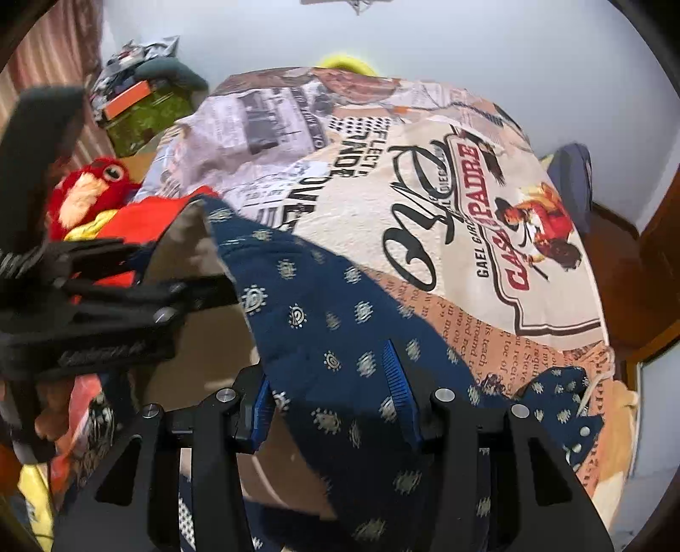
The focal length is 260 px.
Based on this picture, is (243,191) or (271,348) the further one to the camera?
(243,191)

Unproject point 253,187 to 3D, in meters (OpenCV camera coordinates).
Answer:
(-0.106, -0.125, 0.328)

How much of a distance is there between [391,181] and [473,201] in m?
0.119

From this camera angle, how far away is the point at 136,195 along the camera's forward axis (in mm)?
419

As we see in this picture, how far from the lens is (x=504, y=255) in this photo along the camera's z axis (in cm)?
23.3

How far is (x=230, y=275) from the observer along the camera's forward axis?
93 mm

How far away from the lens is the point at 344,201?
258 mm

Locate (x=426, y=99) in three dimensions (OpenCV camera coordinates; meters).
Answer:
(0.193, -0.369, 0.416)

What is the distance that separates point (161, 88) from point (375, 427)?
5.722ft

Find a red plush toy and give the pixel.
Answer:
(89, 191)

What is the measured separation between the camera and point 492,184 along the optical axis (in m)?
0.314

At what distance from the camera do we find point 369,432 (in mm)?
91

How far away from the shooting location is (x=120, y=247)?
12.6 cm

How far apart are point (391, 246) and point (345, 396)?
0.154 meters

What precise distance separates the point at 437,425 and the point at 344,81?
0.623 metres

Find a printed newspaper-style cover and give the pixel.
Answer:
(425,191)

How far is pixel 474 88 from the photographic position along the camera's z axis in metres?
0.826

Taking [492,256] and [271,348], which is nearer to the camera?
[271,348]

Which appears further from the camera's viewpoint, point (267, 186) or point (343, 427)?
point (267, 186)
